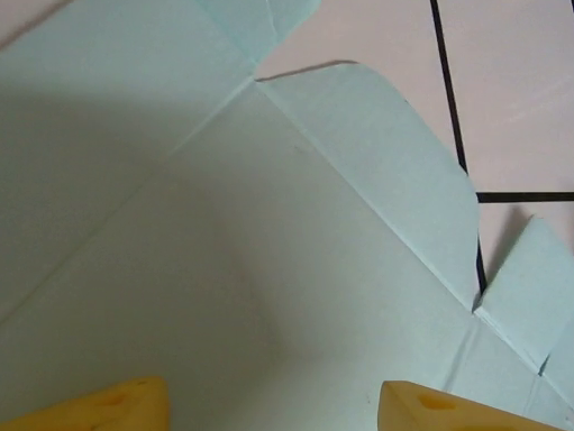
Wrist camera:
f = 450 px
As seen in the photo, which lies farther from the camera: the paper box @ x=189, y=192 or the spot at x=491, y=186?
I think the spot at x=491, y=186.
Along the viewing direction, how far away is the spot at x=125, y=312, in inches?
Around 3.7 in.
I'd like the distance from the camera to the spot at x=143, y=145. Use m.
0.105 m, roughly.
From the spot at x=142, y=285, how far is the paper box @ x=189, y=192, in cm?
About 2.5 cm apart.
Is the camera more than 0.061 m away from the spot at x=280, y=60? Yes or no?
yes
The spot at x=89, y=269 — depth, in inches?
Around 3.7 in.
